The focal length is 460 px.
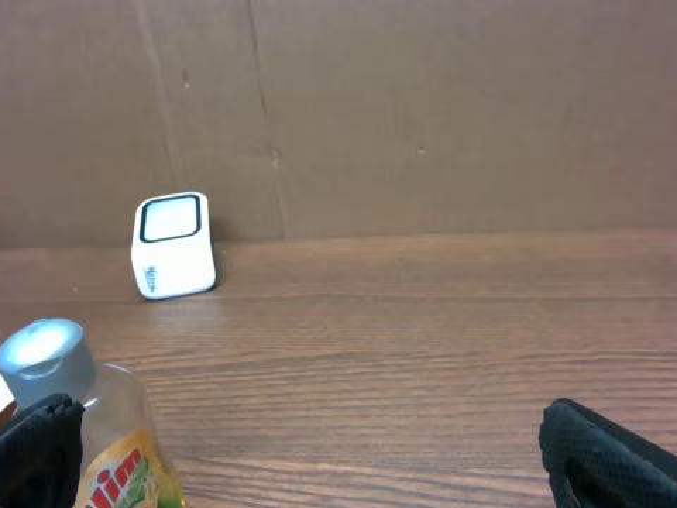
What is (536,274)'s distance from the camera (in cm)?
50.5

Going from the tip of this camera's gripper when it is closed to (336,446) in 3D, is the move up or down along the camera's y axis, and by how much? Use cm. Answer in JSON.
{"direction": "down", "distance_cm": 9.9}

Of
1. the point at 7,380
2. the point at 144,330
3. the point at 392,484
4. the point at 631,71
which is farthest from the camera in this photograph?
the point at 631,71

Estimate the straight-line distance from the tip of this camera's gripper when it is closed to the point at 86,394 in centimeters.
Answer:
13.8

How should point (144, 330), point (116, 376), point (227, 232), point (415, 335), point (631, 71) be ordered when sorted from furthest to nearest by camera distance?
point (227, 232) > point (631, 71) > point (144, 330) > point (415, 335) > point (116, 376)

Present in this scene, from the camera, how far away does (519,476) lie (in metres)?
0.286

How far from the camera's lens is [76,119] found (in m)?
0.620

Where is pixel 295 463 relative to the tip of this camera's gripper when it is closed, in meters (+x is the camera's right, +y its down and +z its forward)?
(-0.026, 0.107, 0.212)

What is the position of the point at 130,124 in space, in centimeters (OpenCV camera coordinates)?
(-28.4, -17.6, 61.1)

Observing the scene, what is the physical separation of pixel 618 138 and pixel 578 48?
0.378ft

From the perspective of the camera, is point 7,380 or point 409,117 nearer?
point 7,380

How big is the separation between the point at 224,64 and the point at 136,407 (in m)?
0.468

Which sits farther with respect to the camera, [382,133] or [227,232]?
[227,232]

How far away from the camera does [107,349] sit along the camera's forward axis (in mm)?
446

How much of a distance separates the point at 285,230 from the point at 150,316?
226 millimetres

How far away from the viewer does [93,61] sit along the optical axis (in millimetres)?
580

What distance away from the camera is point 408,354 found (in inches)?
15.77

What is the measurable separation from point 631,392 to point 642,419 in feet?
0.088

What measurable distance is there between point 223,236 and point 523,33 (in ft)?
1.510

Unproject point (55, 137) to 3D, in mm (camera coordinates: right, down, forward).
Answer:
(-406, -167, 637)

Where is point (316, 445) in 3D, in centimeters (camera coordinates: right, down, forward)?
(-1.5, 13.4, 31.9)

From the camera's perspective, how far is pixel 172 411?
0.361m

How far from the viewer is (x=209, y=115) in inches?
23.24

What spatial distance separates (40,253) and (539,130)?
28.95 inches

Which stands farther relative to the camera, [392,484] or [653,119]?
[653,119]

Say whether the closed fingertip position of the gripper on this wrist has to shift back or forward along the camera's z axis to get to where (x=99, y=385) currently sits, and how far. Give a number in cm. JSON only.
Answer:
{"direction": "forward", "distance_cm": 9.8}

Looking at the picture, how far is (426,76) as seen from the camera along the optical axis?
53.4 cm
